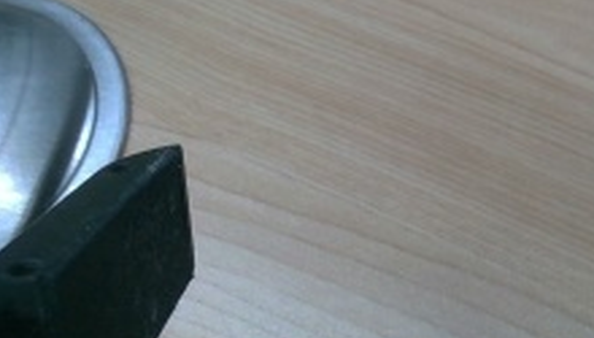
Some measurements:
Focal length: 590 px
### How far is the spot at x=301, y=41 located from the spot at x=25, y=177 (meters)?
0.10 meters

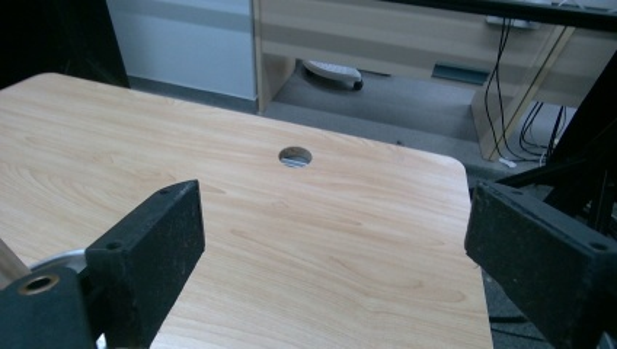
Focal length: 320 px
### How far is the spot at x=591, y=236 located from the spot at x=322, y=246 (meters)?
0.30 meters

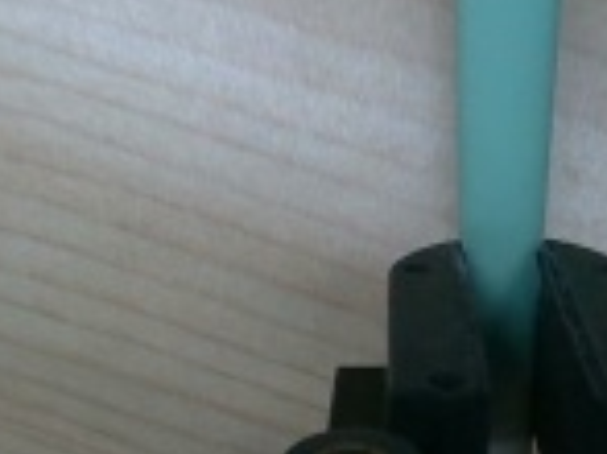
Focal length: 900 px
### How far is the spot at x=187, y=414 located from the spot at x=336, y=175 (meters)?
0.04 meters

